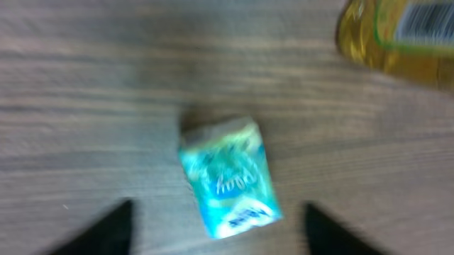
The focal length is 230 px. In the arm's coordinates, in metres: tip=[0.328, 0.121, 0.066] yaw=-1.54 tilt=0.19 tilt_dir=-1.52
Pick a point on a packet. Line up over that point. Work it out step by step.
Packet: pixel (223, 158)
Spot straight below the gripper: (210, 153)
Error right in the picture ≈ 0.007 m
Error up in the picture ≈ -0.004 m
Picture right, in the arm's axes = (cos(yaw), sin(yaw)) = (cos(-1.54), sin(-1.54)) = (0.031, -1.000)
Picture up, in the arm's axes = (-sin(yaw), cos(yaw)) = (1.000, 0.031)
Move = error right × picture right + error up × picture up = 0.007 × (0.031, -1.000) + (-0.004) × (1.000, 0.031) = (-0.004, -0.007) m
Goal = tip + move = (0.328, 0.121) + (-0.004, -0.007) = (0.324, 0.114) m
Length of the move = √((-0.004)² + (-0.007)²) = 0.008 m
Lined up before moving (within 0.02 m)? 0.008 < 0.02, so yes
